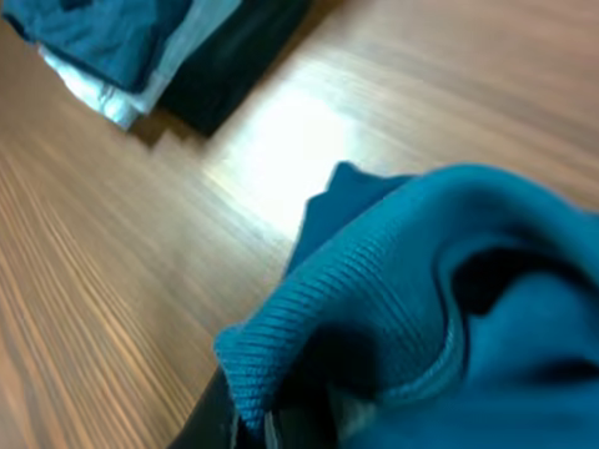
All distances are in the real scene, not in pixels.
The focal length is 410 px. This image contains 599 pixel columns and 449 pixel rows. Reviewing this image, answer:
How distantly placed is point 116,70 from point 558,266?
0.284 metres

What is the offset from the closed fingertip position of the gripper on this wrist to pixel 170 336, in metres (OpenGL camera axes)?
(-0.087, -0.049, -0.201)

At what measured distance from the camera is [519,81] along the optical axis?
0.259 meters

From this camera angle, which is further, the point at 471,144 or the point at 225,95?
the point at 225,95

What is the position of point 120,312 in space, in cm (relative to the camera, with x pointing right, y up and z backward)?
(-14.6, -7.2, -31.6)

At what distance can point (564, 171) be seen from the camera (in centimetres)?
23.9

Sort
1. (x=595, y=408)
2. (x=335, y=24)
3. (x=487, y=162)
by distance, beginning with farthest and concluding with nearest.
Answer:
(x=335, y=24) → (x=487, y=162) → (x=595, y=408)

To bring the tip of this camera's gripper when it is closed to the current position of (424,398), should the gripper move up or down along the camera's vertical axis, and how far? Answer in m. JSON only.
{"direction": "down", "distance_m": 0.047}

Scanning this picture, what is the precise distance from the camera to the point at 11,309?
0.359 m

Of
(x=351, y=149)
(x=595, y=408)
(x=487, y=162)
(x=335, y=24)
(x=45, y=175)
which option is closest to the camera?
(x=595, y=408)

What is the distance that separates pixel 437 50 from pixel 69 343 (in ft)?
1.199

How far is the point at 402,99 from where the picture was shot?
11.07 inches

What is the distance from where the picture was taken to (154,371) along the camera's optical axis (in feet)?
0.959

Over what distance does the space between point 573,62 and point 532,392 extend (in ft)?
0.620

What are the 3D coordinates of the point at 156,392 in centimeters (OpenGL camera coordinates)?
(-10.5, -12.3, -28.8)

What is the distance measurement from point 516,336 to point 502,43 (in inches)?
7.26

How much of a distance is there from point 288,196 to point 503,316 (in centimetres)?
15.2

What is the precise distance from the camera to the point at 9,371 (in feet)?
1.122

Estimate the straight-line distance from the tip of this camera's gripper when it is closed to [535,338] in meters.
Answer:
0.155

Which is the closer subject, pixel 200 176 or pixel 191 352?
pixel 191 352

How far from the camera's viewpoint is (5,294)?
0.367 m

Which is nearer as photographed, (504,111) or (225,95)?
(504,111)

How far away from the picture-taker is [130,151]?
0.356 metres

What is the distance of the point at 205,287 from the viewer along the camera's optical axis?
296 mm

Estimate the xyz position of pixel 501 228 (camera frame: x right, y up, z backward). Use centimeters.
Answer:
(9.2, -0.2, -19.5)

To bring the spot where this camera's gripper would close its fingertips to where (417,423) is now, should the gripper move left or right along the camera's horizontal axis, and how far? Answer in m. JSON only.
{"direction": "right", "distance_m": 0.063}

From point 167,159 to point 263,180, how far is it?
97mm
